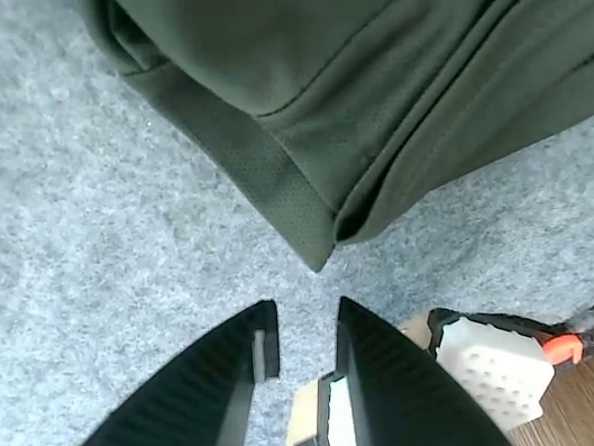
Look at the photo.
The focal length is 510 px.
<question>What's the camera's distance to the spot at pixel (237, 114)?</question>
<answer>Looking through the camera, the spot at pixel (237, 114) is about 13.5 cm away.</answer>
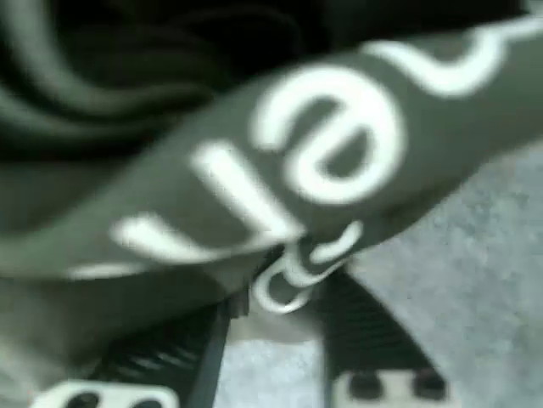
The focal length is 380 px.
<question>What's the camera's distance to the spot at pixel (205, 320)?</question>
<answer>Looking through the camera, the spot at pixel (205, 320) is about 10.1 cm away.</answer>
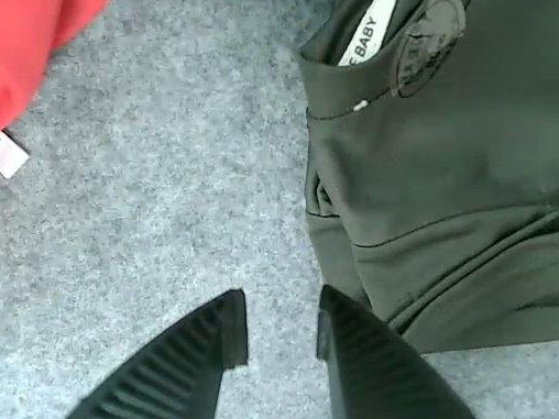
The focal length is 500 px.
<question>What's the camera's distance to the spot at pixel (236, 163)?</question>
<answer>Looking through the camera, the spot at pixel (236, 163) is about 20.0 cm away.</answer>
